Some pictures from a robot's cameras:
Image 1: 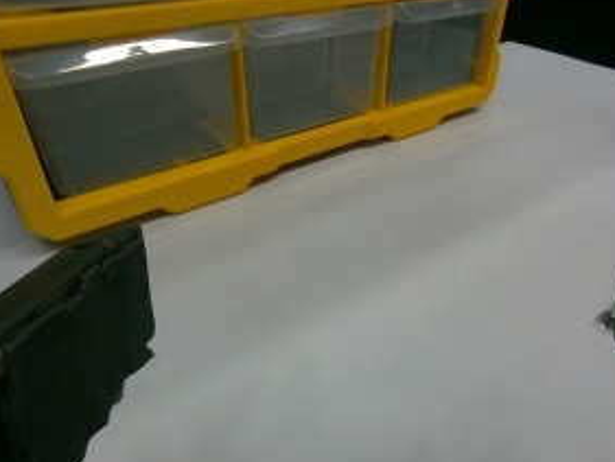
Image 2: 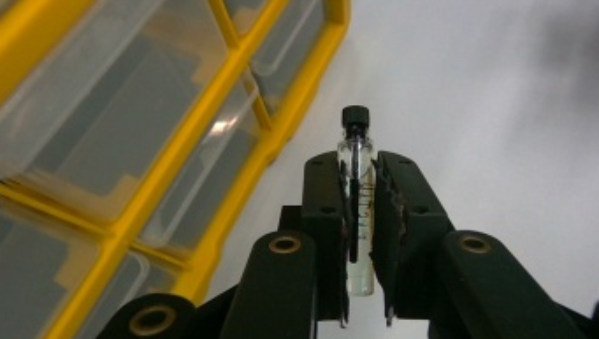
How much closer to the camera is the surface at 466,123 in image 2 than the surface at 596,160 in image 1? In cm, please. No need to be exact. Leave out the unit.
5
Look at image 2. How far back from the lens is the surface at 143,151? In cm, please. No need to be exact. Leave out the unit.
19
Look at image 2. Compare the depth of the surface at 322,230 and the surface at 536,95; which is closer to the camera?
surface at 322,230
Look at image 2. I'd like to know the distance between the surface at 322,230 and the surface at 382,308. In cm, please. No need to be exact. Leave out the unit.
22
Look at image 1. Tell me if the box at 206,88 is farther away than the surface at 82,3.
yep
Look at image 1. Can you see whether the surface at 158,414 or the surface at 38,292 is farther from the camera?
surface at 158,414
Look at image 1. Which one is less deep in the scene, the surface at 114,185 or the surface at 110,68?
surface at 110,68
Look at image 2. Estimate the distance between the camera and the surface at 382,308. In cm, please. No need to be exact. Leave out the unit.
27
